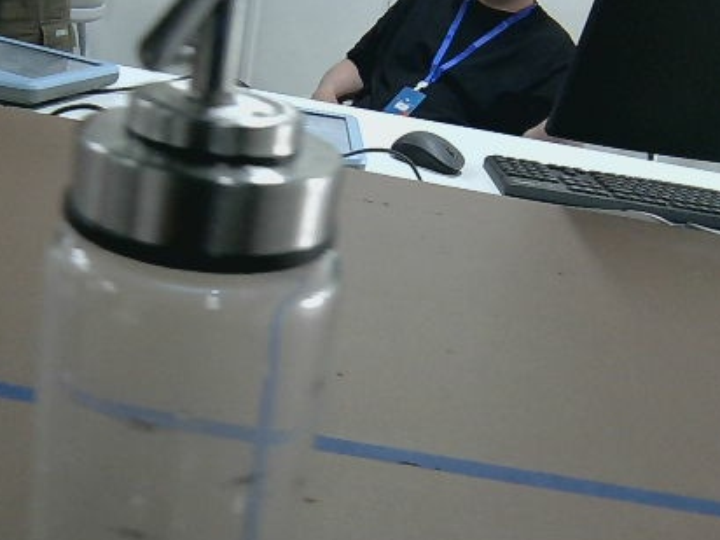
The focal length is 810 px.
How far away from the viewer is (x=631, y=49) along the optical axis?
0.776 metres

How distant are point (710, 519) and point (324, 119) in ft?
2.826

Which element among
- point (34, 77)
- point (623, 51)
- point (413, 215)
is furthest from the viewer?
point (34, 77)

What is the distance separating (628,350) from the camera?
489 mm

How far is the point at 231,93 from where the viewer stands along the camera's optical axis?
22.0 centimetres

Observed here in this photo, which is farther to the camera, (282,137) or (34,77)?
(34,77)

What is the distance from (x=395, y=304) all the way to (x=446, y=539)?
0.194 metres

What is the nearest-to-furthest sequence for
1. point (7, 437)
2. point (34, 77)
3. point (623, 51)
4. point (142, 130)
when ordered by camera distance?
1. point (142, 130)
2. point (7, 437)
3. point (623, 51)
4. point (34, 77)

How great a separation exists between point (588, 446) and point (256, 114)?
0.251 m

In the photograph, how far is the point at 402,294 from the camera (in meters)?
0.499

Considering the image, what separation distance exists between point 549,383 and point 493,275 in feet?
0.439

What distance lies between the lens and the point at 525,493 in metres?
0.344

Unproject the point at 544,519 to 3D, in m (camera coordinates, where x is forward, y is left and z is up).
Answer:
(0.331, -0.075, -0.101)

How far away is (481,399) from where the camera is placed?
0.406 metres

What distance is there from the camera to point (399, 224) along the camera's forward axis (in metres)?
0.609

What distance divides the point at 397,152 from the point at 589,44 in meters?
0.401

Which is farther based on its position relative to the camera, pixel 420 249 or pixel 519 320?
pixel 420 249

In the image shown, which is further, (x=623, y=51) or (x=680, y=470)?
(x=623, y=51)

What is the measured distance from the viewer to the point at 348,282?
500 mm

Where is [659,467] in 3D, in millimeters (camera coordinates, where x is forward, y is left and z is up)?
(383, -140, -92)

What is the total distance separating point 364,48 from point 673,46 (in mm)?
1252

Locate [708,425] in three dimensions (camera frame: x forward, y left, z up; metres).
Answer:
(0.428, -0.181, -0.081)

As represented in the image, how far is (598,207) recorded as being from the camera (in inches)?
42.82
